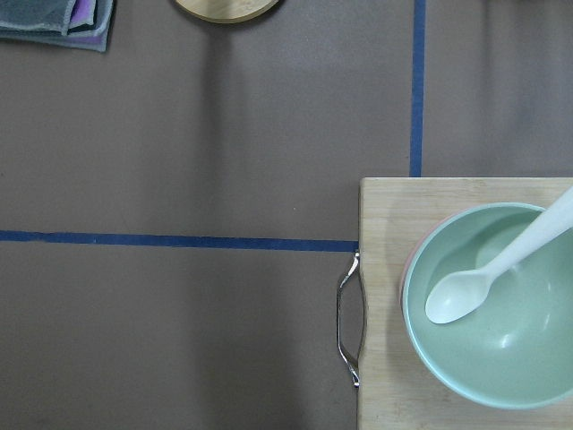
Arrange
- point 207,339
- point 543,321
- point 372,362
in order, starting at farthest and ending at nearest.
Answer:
point 207,339 > point 372,362 > point 543,321

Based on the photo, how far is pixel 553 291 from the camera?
0.999 feet

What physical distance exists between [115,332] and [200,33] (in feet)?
0.935

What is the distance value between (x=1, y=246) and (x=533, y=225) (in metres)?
0.447

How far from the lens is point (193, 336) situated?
374 millimetres

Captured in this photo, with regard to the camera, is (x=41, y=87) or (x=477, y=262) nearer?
(x=477, y=262)

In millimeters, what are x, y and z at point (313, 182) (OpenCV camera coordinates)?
(23, -28, 371)

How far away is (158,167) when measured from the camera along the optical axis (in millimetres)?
380

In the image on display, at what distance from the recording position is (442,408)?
346 millimetres

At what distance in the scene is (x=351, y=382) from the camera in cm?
36.4

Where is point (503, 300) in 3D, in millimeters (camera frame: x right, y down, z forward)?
(170, 68, 325)

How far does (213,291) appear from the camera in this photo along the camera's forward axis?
0.374m

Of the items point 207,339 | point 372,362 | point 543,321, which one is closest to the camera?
point 543,321

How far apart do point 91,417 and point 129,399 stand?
0.039 meters

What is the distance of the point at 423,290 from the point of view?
32.2cm

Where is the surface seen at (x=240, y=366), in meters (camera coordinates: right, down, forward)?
(-0.042, 0.137, 0.371)

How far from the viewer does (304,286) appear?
0.369 metres

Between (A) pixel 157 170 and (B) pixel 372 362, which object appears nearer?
(B) pixel 372 362

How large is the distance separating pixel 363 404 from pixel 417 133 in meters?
0.238

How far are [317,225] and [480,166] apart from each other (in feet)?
0.496

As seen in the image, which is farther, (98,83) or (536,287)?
(98,83)

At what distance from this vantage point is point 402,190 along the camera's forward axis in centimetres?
35.1

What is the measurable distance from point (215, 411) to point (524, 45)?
424 millimetres
